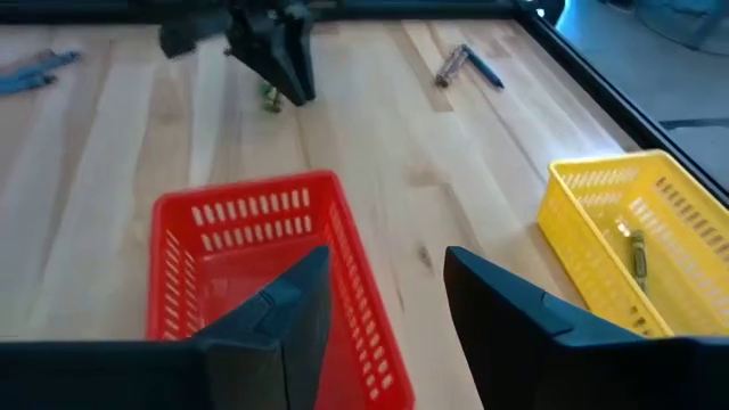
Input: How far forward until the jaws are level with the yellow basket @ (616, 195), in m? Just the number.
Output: 0.197
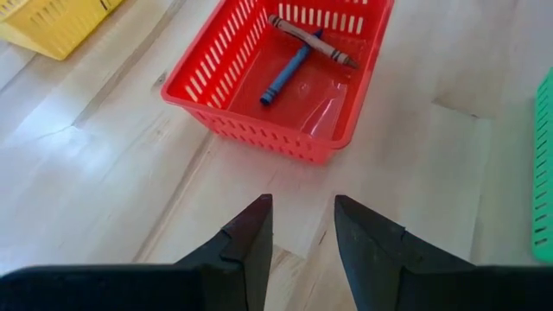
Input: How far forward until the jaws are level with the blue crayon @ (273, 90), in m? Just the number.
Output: 0.122
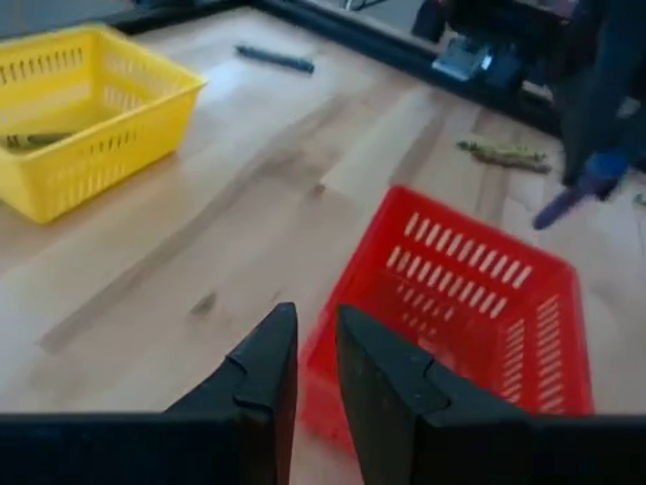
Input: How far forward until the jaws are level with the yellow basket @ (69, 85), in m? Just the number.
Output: 0.252
